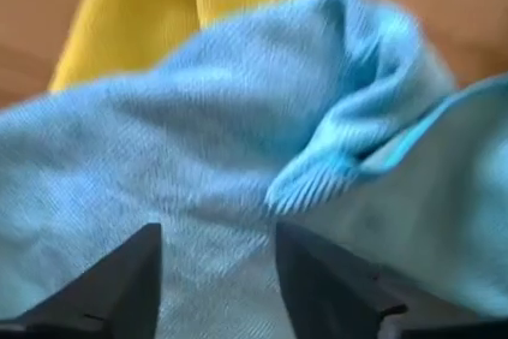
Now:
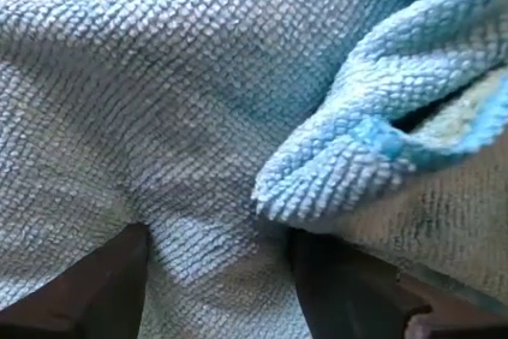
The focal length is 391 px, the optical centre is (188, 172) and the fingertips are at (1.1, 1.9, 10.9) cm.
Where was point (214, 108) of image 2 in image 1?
[240, 145]
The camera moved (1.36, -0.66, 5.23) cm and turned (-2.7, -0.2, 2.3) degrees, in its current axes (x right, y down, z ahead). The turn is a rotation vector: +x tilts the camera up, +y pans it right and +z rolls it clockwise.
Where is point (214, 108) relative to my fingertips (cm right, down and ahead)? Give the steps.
Match in image 1: (240, 145)
Lens distortion: small
Without the rotation = (240, 145) rotated by (2.7, 0.2, -2.3) degrees = (240, 124)
Shift in x = 240 - 214 = 26 px
Pixels from centre = 240 - 188 = 52 px
Depth = (focal length · move right - pixels from centre · move ahead) / shift = (391 · 1.36 - 52 · 5.23) / 26 = (531.76 - 271.96) / 26 = 259.8 / 26 = 10.0 cm
Right of the camera = (x - centre x) · depth / focal length = (214 - 188) · 10.0 / 391 = 0.7 cm
Down from the camera = (y - centre y) · depth / focal length = (108 - 172) · 10.0 / 391 = -1.6 cm
From the fingertips = (right, down, depth) - fingertips = (0.7, -1.6, 10.0) - (1.1, 1.9, 10.9) = (-0.4, -3.5, -0.9) cm
Between the fingers? no
